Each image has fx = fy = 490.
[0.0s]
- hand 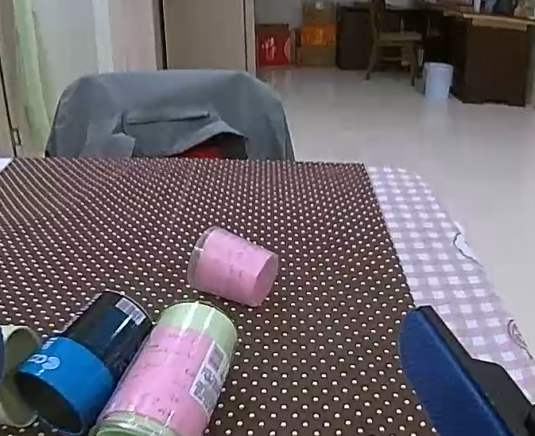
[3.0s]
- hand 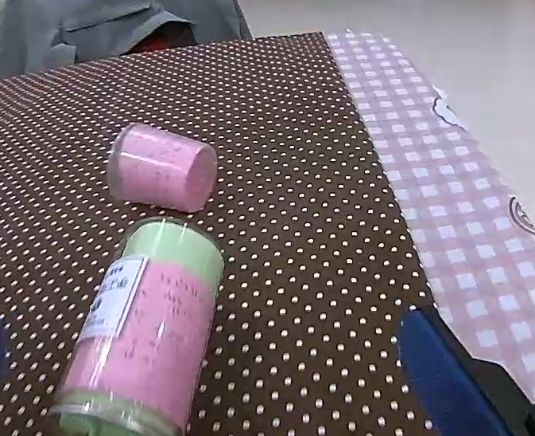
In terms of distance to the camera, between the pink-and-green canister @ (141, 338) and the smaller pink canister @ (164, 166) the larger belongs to the smaller pink canister.
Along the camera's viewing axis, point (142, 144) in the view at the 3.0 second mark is 36.6 centimetres out.
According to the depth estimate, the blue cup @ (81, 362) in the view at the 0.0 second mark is 31.6 centimetres from the camera.
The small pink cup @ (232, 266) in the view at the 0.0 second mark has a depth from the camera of 44.7 centimetres.
